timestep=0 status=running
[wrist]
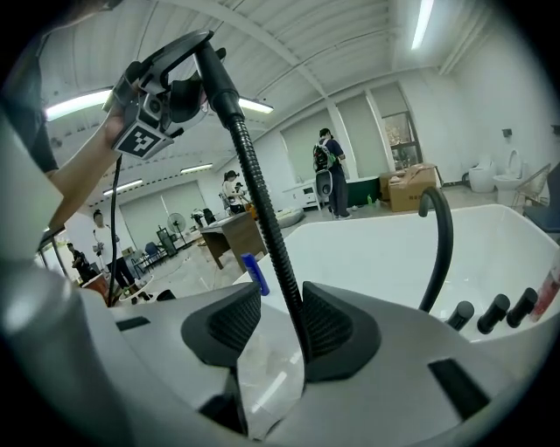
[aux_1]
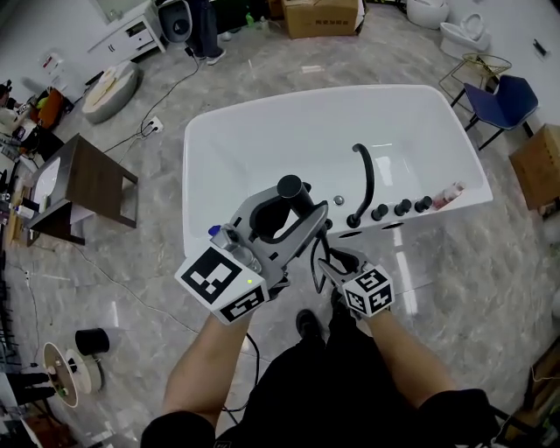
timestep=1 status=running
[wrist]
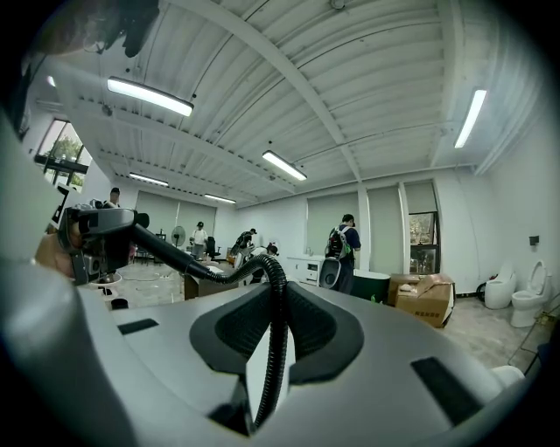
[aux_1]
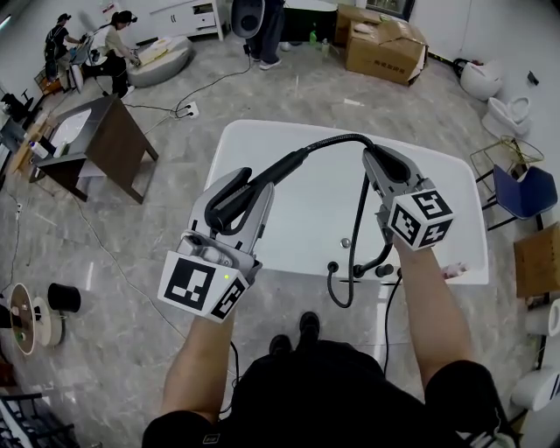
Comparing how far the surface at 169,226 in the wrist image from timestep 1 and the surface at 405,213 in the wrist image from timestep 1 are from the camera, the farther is the surface at 169,226 in the wrist image from timestep 1.
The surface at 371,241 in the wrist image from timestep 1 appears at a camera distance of two hundred seventy-two centimetres.
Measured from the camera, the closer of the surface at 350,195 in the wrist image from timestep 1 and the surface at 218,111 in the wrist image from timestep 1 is the surface at 218,111 in the wrist image from timestep 1.
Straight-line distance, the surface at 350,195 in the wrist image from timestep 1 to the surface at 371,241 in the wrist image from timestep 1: one hundred twenty-nine centimetres.
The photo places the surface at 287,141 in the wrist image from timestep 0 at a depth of three hundred fifty-three centimetres.
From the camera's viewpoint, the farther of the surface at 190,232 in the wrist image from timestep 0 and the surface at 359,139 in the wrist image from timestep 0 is the surface at 190,232 in the wrist image from timestep 0.
